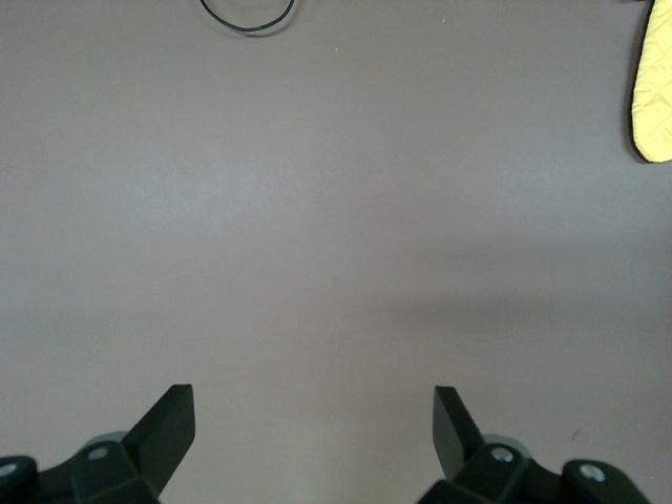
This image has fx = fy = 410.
How far do you reckon pixel (464, 471) is from pixel (15, 141)?
[a] 30 inches [b] 9 inches [c] 20 inches [d] 13 inches

a

Depth of pixel (613, 166) from the viewer?
[a] 15 inches [b] 23 inches [c] 6 inches [d] 9 inches

b

Tell me the distance from the camera to pixel (569, 255).
[a] 13 inches [b] 24 inches [c] 42 inches

b

